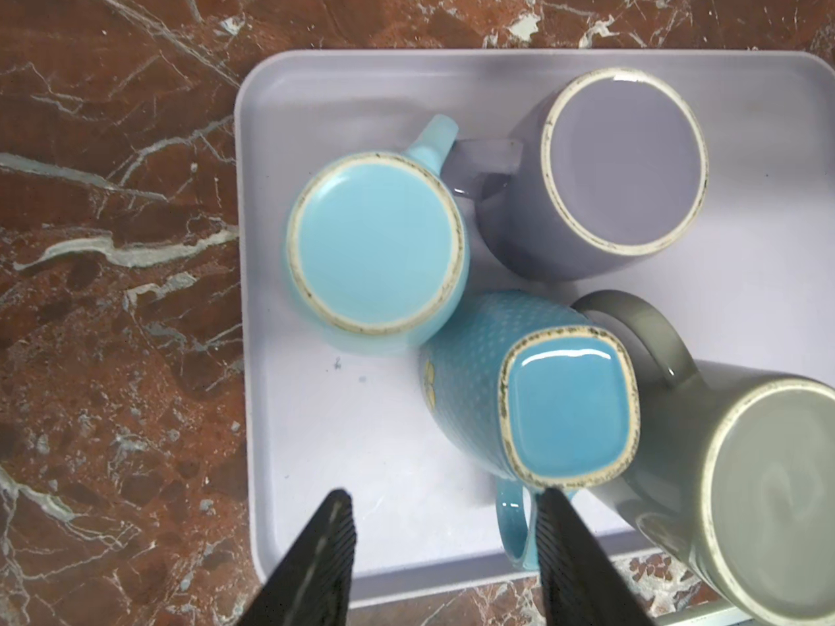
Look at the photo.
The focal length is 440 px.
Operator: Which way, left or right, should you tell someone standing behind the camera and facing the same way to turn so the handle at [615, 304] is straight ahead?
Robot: Right
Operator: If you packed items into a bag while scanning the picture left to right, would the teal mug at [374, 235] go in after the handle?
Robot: No
